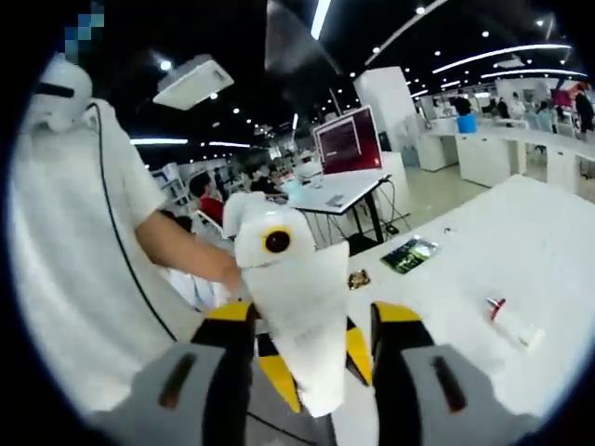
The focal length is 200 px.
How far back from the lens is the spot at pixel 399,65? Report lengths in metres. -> 3.5m
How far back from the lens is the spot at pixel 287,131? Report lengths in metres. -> 5.0m
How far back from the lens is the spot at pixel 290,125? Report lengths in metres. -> 5.1m
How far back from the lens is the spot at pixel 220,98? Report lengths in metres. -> 3.1m
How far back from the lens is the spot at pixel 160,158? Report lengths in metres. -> 4.0m
